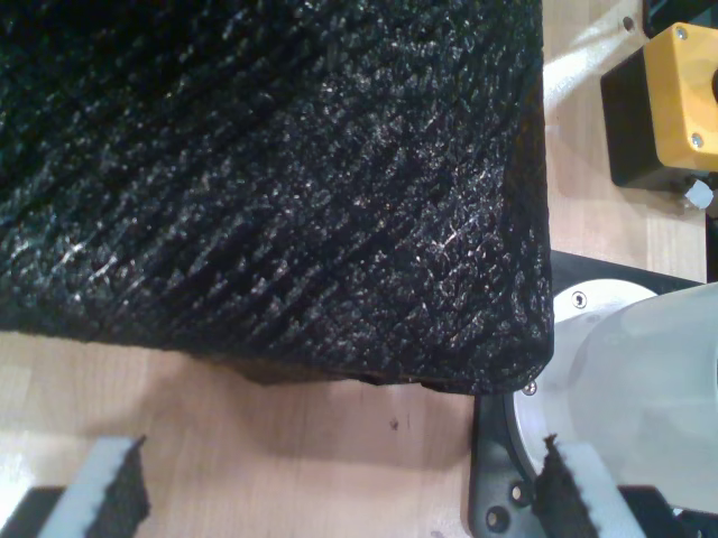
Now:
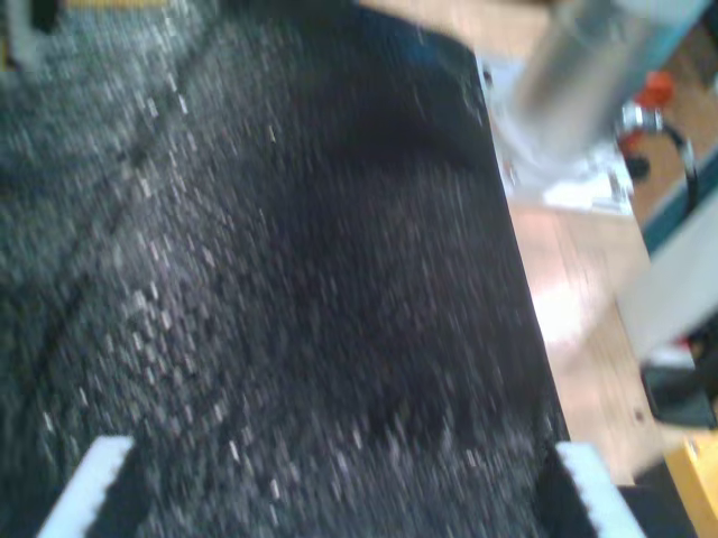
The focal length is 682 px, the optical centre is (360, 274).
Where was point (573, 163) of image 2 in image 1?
out of view
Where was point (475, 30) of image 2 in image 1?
out of view
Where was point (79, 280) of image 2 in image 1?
out of view
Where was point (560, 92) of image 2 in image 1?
out of view
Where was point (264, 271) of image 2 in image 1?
out of view
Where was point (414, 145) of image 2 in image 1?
out of view
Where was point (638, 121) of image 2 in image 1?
out of view
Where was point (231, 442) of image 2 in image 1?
out of view
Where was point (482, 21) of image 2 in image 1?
out of view
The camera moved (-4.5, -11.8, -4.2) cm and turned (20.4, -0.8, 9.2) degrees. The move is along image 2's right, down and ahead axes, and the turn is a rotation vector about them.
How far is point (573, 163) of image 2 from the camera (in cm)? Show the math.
Match in image 1: out of view, so can't triangulate
Depth ~ 63.8 cm
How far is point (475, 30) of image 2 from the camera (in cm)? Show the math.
Match in image 1: out of view, so can't triangulate
Depth ~ 75.7 cm
